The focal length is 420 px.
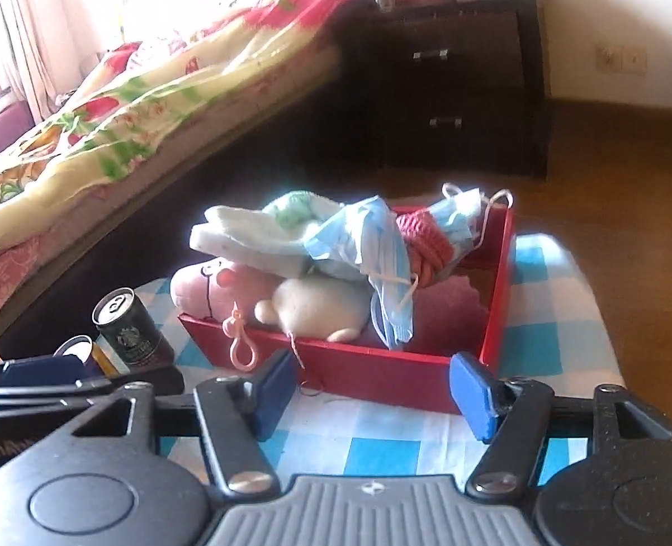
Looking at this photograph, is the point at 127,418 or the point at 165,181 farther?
the point at 165,181

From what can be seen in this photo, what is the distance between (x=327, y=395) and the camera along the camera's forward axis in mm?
347

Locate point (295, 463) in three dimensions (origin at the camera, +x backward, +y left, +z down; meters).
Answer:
(-0.303, 0.034, 0.149)

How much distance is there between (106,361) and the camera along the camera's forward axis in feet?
1.03

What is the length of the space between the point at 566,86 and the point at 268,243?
1.25m

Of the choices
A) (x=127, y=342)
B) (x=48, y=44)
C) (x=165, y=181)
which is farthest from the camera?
(x=48, y=44)

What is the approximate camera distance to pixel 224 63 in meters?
0.88

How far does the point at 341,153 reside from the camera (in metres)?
1.16

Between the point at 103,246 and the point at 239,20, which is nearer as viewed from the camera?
the point at 103,246

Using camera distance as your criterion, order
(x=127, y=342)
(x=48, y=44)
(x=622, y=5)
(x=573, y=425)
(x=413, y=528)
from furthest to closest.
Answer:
(x=48, y=44) > (x=622, y=5) > (x=127, y=342) > (x=573, y=425) > (x=413, y=528)

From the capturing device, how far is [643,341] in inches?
21.50

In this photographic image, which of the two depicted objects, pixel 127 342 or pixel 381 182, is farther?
pixel 381 182

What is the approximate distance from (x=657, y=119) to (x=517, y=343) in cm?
118.5

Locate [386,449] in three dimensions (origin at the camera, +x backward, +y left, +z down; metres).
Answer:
(-0.293, -0.036, 0.133)

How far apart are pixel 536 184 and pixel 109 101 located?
108.3 centimetres

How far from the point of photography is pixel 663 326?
1.794ft

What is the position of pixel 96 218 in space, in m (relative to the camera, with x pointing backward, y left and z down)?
(-0.605, 0.397, -0.087)

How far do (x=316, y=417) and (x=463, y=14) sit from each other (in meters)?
0.91

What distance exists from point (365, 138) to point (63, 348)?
105.9cm

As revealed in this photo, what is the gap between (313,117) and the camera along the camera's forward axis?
40.05 inches

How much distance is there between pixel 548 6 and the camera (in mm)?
957

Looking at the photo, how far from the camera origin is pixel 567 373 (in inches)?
11.30

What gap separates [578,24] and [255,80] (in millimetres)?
970
